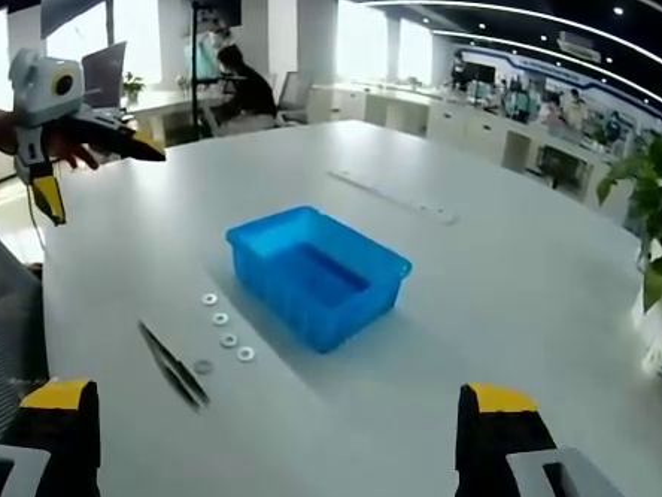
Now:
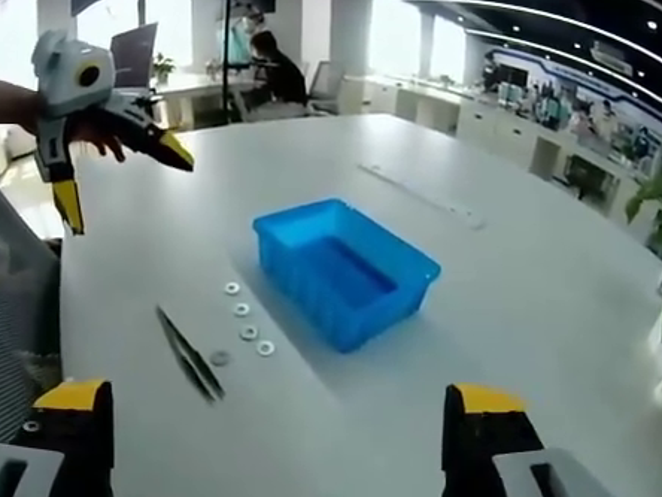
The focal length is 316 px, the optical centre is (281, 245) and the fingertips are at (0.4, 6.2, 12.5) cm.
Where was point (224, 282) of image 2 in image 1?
[202, 294]
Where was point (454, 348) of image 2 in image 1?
[431, 340]
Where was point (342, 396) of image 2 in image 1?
[324, 395]
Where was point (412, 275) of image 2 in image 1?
[385, 274]
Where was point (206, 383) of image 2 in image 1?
[190, 391]
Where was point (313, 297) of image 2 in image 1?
[290, 302]
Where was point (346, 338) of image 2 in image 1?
[324, 338]
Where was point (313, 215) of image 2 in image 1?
[286, 223]
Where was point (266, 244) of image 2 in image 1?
[240, 254]
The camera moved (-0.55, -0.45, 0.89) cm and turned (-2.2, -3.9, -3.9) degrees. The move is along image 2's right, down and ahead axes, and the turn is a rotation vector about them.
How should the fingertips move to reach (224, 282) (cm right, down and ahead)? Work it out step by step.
In image 1: (202, 294)
Lens distortion: small
Without the rotation = (202, 294) rotated by (2.2, 3.9, 3.9) degrees = (222, 276)
Disparity in y = 276 - 282 = -6 px, too small to triangulate
Depth ~ 32.9 cm
Right of the camera ~ -6.1 cm
Down from the camera ~ 4.0 cm
From the fingertips = (right, down, depth) - fingertips = (-6.1, 4.0, 32.9) - (0.4, 6.2, 12.5) = (-6.5, -2.2, 20.4) cm
Is that point where the fingertips would close? no
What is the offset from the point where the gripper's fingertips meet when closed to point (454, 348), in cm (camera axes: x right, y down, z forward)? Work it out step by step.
In image 1: (431, 340)
Lens distortion: too large to triangulate
Depth ~ 25.5 cm
Right of the camera ~ 16.2 cm
Down from the camera ~ 9.7 cm
From the fingertips = (right, down, depth) - fingertips = (16.2, 9.7, 25.5) - (0.4, 6.2, 12.5) = (15.8, 3.5, 13.0) cm
Is that point where the fingertips would close? no
